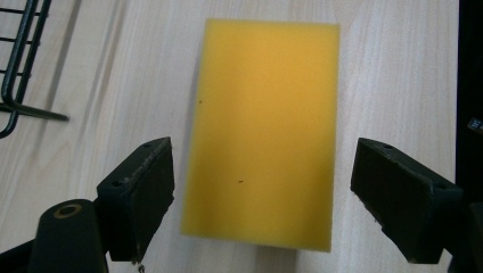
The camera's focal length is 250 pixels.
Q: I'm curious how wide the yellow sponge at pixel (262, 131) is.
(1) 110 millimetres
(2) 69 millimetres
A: 2
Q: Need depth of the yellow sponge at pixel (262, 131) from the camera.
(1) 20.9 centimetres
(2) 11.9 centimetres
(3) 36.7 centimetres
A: 2
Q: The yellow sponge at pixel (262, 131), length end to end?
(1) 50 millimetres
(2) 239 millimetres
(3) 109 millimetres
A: 3
